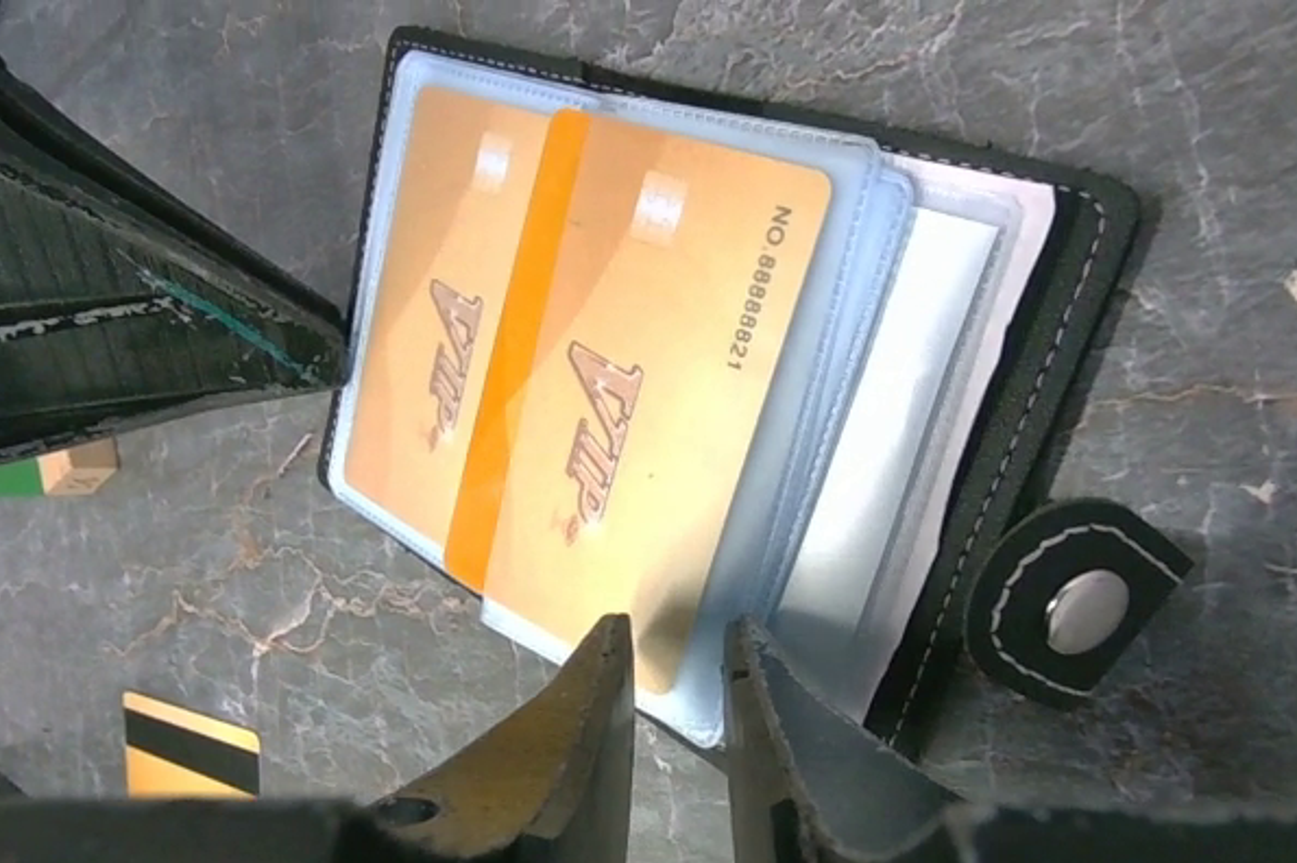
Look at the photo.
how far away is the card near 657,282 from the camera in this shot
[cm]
15.2

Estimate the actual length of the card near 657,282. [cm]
8.8

